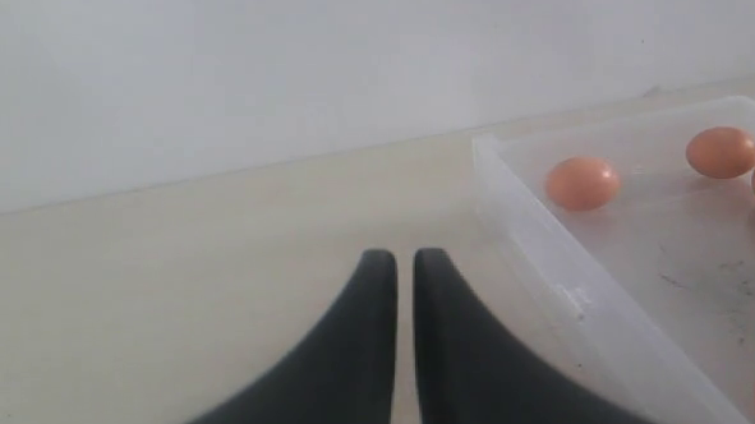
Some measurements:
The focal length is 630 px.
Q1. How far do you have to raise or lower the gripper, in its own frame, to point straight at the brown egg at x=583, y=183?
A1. 122mm down

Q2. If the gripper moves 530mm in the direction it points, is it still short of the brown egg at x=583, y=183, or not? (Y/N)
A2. N

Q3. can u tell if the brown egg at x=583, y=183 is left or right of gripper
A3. right

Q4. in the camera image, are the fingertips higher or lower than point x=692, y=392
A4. higher

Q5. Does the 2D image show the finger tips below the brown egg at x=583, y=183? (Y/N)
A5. Y

